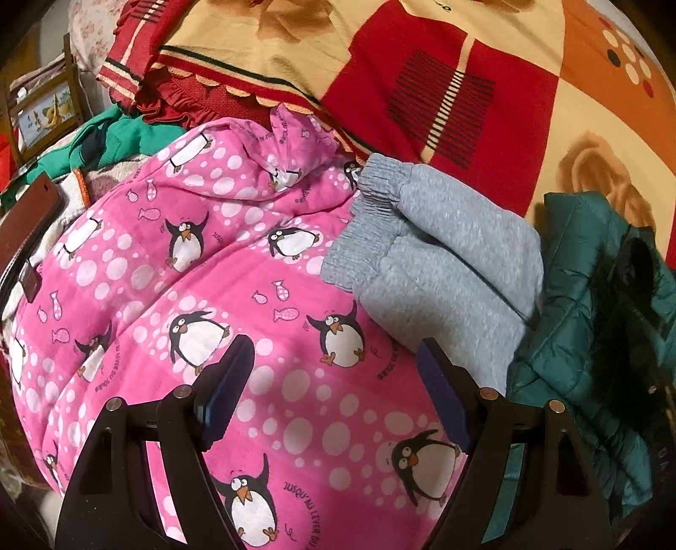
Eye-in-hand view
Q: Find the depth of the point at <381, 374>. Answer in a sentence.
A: From the viewpoint of this photo, the point at <381, 374> is 17.2 cm away.
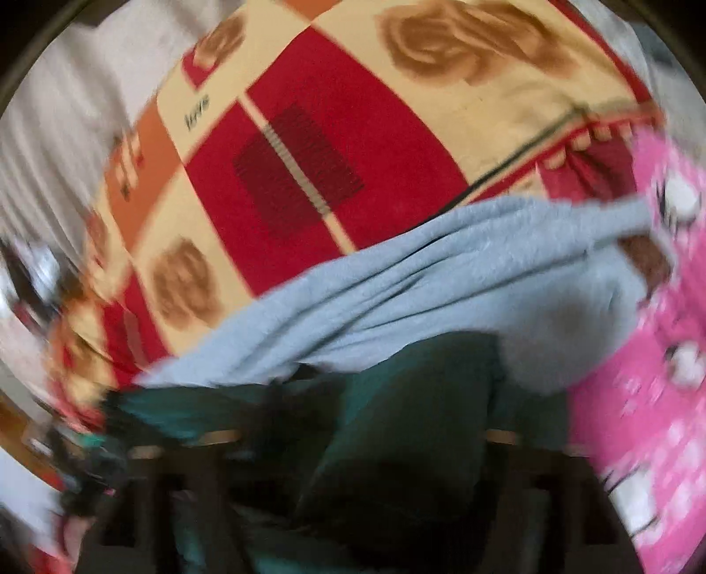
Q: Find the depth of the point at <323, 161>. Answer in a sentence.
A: From the viewpoint of this photo, the point at <323, 161> is 24.4 cm away.
